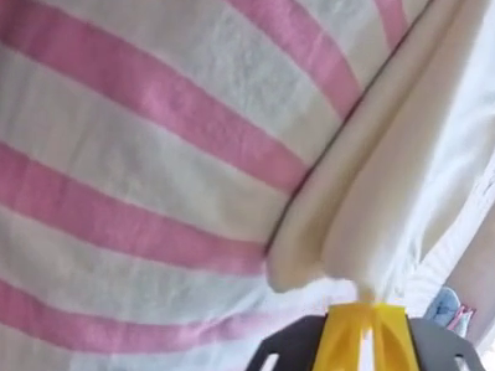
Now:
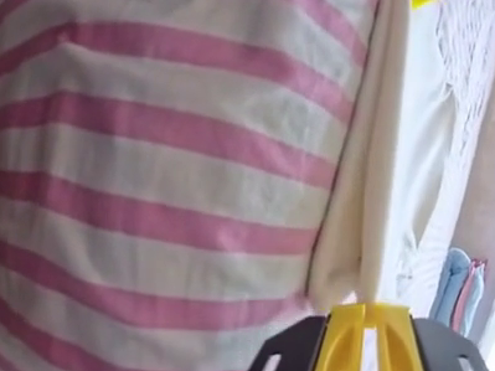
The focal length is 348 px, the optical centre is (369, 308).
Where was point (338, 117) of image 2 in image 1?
[385, 23]
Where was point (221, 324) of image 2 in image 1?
[109, 239]
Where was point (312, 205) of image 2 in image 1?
[313, 124]
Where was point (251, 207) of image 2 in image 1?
[213, 68]
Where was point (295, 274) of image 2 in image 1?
[260, 216]
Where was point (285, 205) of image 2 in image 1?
[269, 91]
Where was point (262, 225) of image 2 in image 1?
[222, 105]
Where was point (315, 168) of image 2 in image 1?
[335, 72]
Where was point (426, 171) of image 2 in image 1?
[454, 181]
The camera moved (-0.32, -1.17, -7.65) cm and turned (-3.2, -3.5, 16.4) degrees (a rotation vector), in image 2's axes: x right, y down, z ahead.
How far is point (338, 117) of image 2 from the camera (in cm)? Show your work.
Match in image 1: (385, 23)
Lens distortion: too large to triangulate
Depth ≈ 18.8 cm
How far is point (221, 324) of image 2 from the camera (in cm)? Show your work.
Match in image 1: (109, 239)
Lens distortion: too large to triangulate
Depth ≈ 17.2 cm
